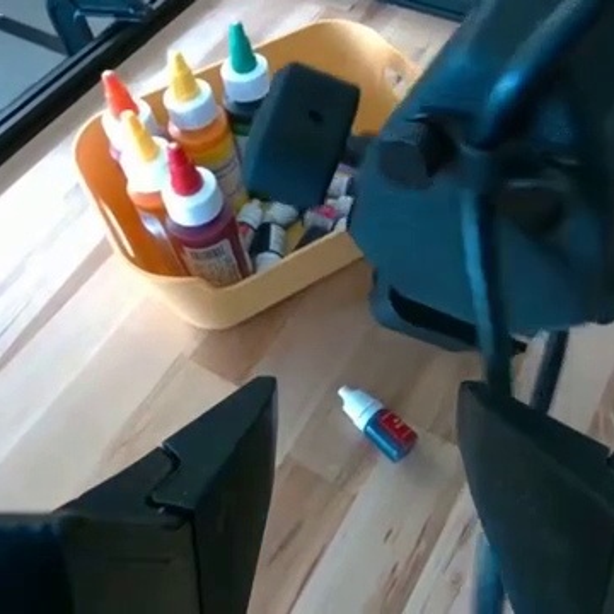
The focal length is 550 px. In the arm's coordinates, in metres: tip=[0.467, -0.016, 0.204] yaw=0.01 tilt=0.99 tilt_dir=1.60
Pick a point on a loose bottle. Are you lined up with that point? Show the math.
Loose bottle: at (377, 423)
Going straight down, the gripper lands at: (359, 588)
Error right in the picture ≈ 0.011 m
Error up in the picture ≈ 0.075 m
Picture right, in the arm's axes = (cos(yaw), sin(yaw)) = (cos(0.01), sin(0.01)) = (1.000, 0.010)
Picture up, in the arm's axes = (-sin(yaw), cos(yaw)) = (-0.010, 1.000)
Move = error right × picture right + error up × picture up = 0.011 × (1.000, 0.010) + 0.075 × (-0.010, 1.000) = (0.010, 0.075) m
New position = tip + move = (0.467, -0.016) + (0.010, 0.075) = (0.477, 0.059) m
Length of the move = √(0.010² + 0.075²) = 0.076 m
Lined up (within 0.02 m)? 0.076 ≥ 0.02, so no
